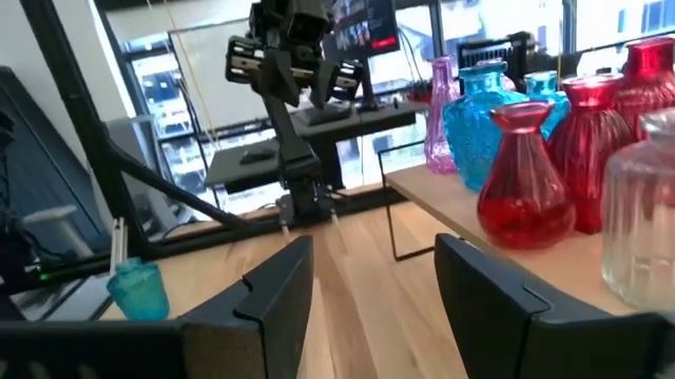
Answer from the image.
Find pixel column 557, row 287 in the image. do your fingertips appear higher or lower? higher
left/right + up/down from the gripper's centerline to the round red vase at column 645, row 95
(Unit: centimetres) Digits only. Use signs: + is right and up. (20.8, 3.4)
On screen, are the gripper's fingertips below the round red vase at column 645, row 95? yes
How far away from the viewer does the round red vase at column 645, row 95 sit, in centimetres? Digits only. 24.7
